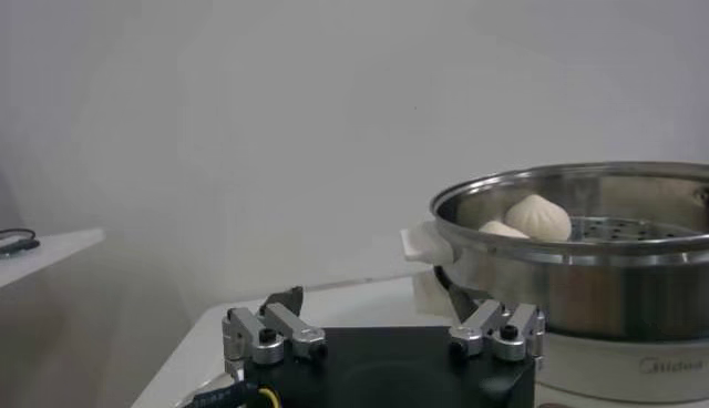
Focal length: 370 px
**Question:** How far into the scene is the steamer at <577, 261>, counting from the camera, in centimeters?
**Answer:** 24.5 centimeters

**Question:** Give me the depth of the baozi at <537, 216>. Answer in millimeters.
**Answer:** 426 millimeters

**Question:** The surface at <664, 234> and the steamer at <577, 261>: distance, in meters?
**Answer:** 0.248 meters

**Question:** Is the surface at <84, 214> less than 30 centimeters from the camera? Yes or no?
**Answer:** no

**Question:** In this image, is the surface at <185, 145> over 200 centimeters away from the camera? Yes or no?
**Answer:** no

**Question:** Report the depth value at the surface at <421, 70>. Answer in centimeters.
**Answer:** 64.7 centimeters

